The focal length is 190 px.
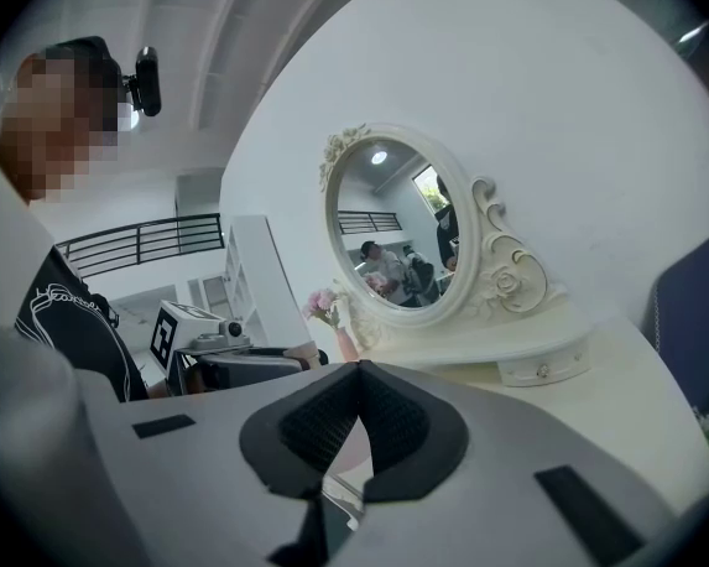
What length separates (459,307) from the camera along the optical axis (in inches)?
17.13

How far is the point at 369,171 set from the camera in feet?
1.87

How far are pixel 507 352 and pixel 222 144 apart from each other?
6.28m

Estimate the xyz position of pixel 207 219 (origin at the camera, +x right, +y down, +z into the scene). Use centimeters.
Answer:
(-303.9, -125.7, 313.6)

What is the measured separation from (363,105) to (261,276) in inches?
42.03

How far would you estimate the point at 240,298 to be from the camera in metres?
1.50

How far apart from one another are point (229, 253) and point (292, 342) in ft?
3.22

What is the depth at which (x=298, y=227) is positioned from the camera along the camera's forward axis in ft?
3.18

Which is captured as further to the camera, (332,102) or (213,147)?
(213,147)

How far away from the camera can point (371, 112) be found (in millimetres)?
481

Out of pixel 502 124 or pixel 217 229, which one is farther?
pixel 217 229

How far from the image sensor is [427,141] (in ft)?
1.22

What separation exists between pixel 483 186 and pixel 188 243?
167.50 inches

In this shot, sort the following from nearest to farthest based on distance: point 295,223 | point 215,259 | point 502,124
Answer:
point 502,124
point 295,223
point 215,259

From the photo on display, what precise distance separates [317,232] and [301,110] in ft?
2.25

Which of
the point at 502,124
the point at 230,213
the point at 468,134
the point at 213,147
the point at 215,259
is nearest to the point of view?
the point at 502,124

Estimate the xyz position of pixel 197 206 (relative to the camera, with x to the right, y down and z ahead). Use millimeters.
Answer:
(-3408, -1602, 3137)

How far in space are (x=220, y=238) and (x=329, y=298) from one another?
377.0cm

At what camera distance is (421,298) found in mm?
552

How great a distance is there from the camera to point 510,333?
1.057ft

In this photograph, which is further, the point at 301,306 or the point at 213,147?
the point at 213,147

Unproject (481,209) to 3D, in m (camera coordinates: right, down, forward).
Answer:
(0.278, -0.156, 0.340)

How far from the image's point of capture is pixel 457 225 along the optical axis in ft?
1.32
